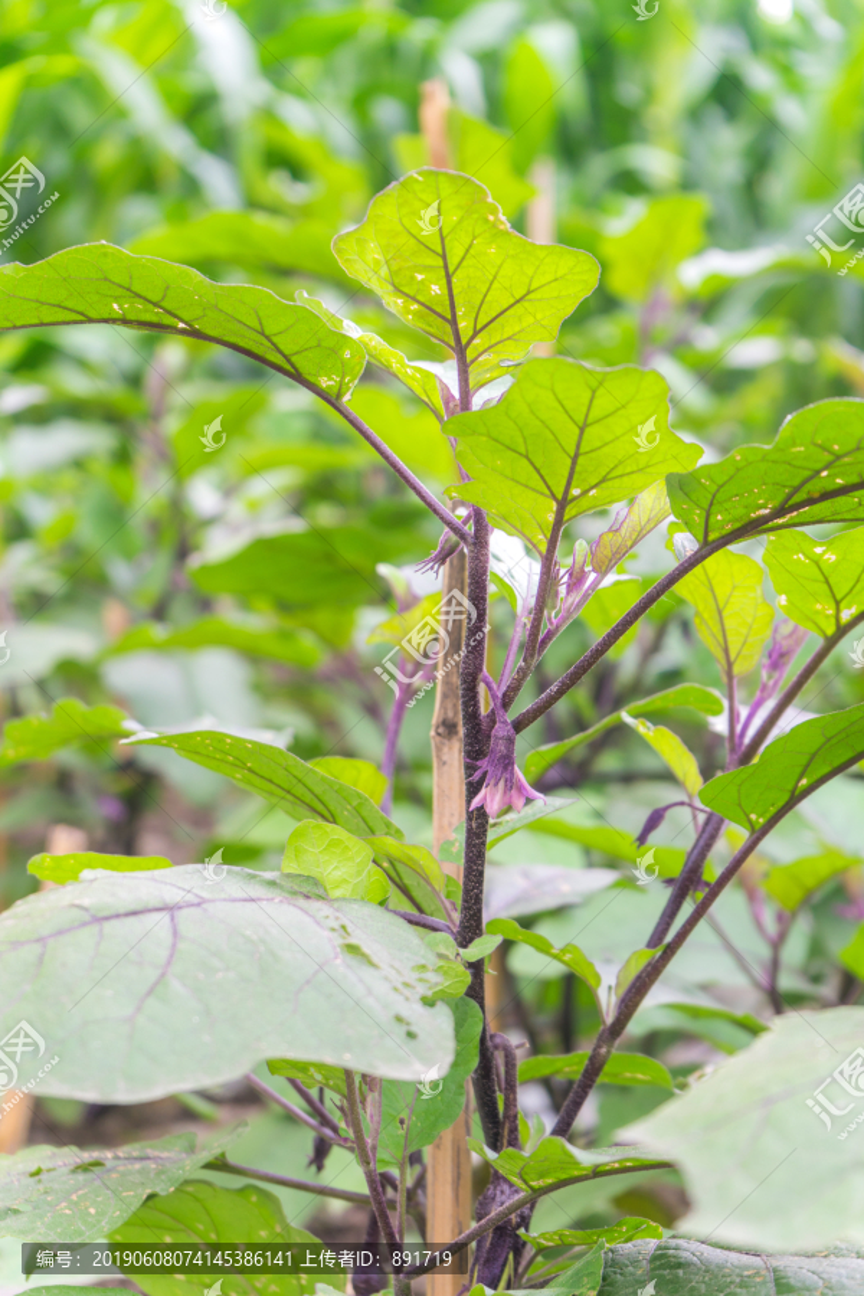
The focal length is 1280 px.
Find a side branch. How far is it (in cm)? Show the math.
Pixel: (529, 1201)
Endpoints: (405, 1270), (670, 1161)
Size in the image = √((670 - 405)² + (1270 - 1161)²) = 287 px
Physical size ≈ 15.0 cm
Depth = focal length × physical size / size in the image = 1280 × 15.0 / 287 = 66.9 cm
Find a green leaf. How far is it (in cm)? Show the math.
Pixel: (277, 778)
Endpoints: (144, 732), (401, 833)
Size in the image = √((401 - 144)² + (833 - 732)²) = 276 px
Physical size ≈ 15.3 cm
Depth = focal length × physical size / size in the image = 1280 × 15.3 / 276 = 71.0 cm
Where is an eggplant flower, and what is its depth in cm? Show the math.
Pixel: (501, 766)
Endpoints: (484, 671), (504, 808)
Size in the image = √((504 - 484)² + (808 - 671)²) = 138 px
Physical size ≈ 7.0 cm
Depth = focal length × physical size / size in the image = 1280 × 7.0 / 138 = 64.9 cm
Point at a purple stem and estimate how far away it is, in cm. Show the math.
Pixel: (401, 470)
Endpoints: (316, 389), (471, 543)
Size in the image = √((471 - 316)² + (543 - 389)²) = 218 px
Physical size ≈ 11.5 cm
Depth = focal length × physical size / size in the image = 1280 × 11.5 / 218 = 67.5 cm
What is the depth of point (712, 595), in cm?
78.2
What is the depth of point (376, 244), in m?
0.65
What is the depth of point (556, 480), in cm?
62.7
